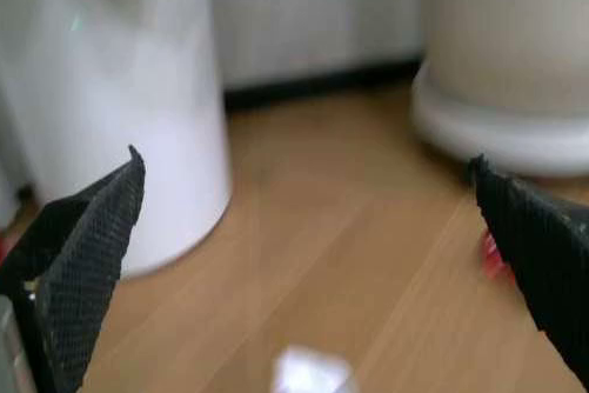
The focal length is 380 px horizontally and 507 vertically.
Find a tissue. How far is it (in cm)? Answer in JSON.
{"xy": [312, 380], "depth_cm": 43.5}
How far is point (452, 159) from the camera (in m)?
0.679
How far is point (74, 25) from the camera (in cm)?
47.4
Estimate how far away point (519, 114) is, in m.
0.586
